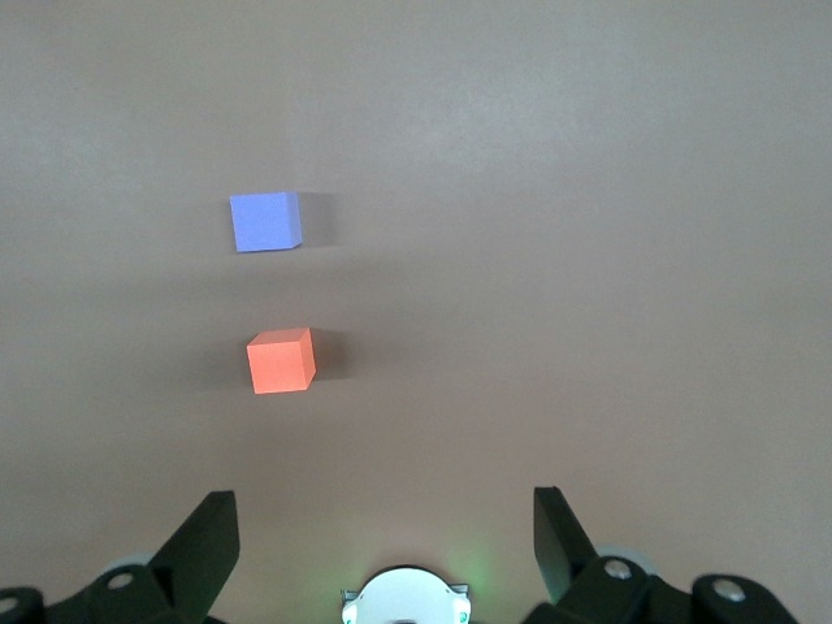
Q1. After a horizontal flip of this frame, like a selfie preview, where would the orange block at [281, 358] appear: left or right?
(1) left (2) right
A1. 2

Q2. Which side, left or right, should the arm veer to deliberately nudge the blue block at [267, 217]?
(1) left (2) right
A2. 1

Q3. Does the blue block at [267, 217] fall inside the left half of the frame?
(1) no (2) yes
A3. 2

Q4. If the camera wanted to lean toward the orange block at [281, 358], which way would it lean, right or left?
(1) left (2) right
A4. 1

